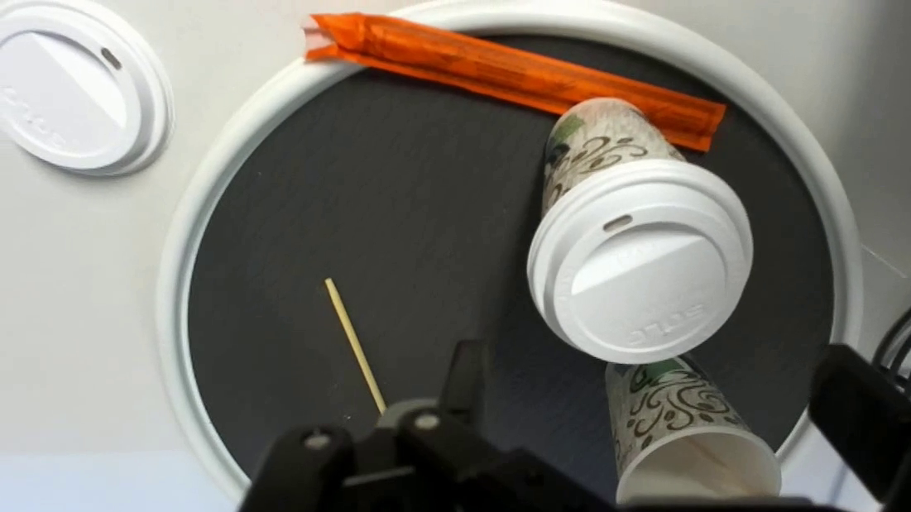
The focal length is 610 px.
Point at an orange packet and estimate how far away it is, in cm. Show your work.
Pixel: (505, 75)
Opposite edges: (307, 29), (719, 124)
Size in pixels = √((719 − 307)² + (124 − 29)²) = 423 px
True size ≈ 21.9 cm
Distance = focal length × true size ÷ size in pixels = 610 × 21.9 ÷ 423 = 31.6 cm
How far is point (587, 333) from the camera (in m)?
0.25
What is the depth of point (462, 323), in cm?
38.9
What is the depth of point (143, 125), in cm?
31.3
